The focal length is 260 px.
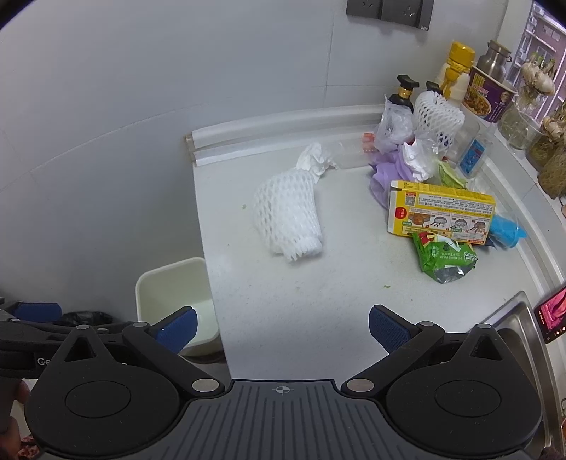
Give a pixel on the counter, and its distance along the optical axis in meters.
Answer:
(317, 301), 0.326 meters

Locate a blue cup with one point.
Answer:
(506,231)

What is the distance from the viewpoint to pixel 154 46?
0.896 feet

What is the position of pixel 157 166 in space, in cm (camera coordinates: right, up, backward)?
(-24.9, 15.3, -45.3)

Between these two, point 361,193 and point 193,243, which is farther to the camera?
point 193,243

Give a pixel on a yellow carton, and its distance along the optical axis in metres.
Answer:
(439, 211), 0.340 metres

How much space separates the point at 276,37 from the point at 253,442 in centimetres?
46.2

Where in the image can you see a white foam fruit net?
(289, 215)

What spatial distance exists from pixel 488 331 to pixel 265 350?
255 mm

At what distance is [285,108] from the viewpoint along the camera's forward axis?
0.447 m

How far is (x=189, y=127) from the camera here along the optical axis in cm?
41.5

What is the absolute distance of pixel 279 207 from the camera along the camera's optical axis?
1.095 ft

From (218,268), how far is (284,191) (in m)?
0.134

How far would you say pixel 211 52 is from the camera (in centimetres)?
31.6

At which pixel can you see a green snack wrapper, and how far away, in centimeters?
(441, 256), 32.5 centimeters

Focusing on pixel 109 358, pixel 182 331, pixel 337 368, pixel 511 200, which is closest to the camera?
pixel 109 358

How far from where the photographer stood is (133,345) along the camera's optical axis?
7.1 centimetres

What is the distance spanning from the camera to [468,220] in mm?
326

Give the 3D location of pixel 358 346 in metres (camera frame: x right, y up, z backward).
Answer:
(0.086, -0.121, -0.293)

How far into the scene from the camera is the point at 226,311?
315mm

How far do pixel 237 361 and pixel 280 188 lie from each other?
22.2cm

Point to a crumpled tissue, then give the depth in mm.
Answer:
(314, 159), 430 mm

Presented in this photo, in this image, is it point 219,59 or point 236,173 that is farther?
point 236,173
